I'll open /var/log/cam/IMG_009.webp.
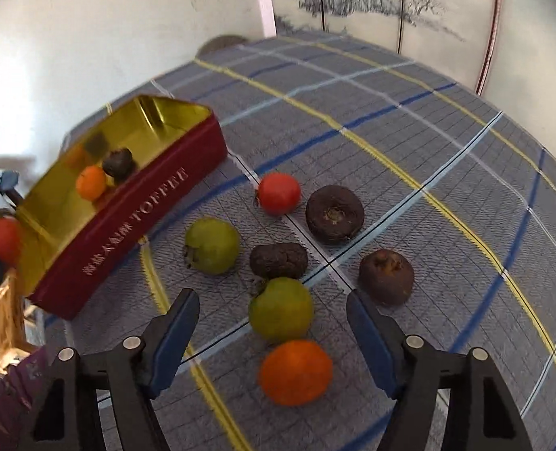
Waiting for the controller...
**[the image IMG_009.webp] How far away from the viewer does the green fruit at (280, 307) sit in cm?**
roughly 11 centimetres

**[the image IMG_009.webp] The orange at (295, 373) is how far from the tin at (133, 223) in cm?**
roughly 16 centimetres

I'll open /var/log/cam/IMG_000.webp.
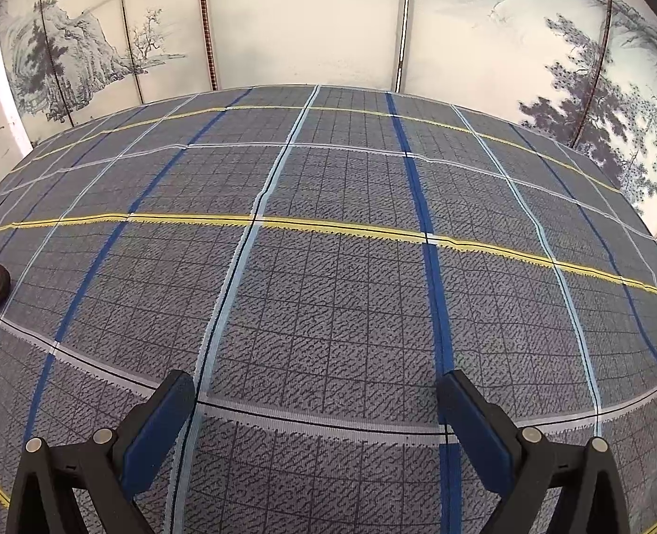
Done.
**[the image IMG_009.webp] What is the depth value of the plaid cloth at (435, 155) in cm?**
roughly 21 centimetres

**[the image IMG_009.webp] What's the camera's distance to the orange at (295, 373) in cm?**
roughly 10 centimetres

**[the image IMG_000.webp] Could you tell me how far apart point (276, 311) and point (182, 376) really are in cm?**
roughly 5 centimetres

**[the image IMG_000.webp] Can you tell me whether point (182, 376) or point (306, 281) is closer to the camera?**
point (182, 376)

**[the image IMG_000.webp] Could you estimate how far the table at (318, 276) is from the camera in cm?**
roughly 15 centimetres

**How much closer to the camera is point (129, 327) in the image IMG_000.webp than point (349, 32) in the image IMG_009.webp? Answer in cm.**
81 centimetres

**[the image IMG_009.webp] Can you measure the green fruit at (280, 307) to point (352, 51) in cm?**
roughly 50 centimetres

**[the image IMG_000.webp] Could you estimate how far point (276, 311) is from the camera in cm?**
roughly 13 centimetres

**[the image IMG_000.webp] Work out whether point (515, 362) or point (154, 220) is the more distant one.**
point (154, 220)

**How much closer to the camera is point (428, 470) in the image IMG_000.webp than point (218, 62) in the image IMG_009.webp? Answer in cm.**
32 centimetres

